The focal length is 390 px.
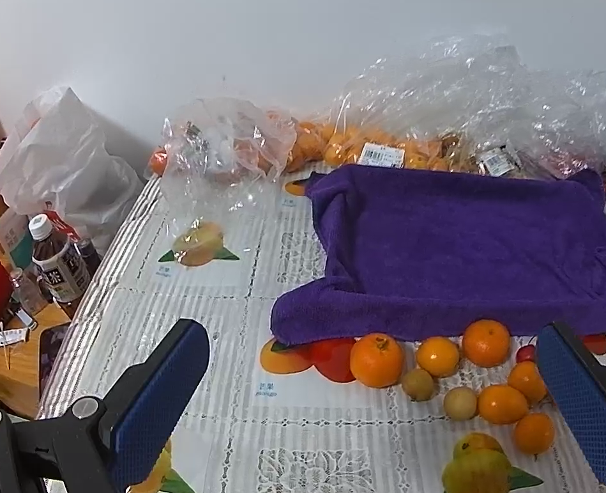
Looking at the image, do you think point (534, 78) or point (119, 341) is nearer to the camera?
point (119, 341)

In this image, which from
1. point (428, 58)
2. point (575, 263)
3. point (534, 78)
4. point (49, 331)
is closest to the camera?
point (575, 263)

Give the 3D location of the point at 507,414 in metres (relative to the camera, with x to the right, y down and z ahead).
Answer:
(0.143, 0.128, 0.242)

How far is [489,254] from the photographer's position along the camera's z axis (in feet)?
1.276

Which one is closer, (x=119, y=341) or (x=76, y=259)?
(x=119, y=341)

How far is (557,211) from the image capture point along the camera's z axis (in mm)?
426

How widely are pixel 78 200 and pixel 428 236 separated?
1.621 feet

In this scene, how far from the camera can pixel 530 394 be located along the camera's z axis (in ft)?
0.831

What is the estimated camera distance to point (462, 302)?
307 mm

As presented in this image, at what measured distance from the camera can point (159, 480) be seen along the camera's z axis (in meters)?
0.239

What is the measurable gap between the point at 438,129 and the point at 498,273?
0.799 feet

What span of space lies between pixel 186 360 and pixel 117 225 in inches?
21.83

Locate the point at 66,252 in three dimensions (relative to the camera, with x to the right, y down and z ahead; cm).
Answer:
(-30.3, 1.4, 43.3)

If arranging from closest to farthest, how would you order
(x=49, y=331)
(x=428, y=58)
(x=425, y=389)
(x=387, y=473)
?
(x=387, y=473)
(x=425, y=389)
(x=428, y=58)
(x=49, y=331)

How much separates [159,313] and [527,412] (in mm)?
329

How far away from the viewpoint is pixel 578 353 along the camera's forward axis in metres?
0.079

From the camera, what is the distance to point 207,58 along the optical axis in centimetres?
54.3

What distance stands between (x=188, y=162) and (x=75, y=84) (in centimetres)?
37.7

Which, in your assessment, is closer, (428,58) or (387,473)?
(387,473)

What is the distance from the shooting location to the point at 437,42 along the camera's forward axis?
491mm

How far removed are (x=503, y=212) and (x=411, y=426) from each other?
0.993 feet

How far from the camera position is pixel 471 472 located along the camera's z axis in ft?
0.754

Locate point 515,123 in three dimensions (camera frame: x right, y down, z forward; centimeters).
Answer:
(29.5, -17.2, 47.3)
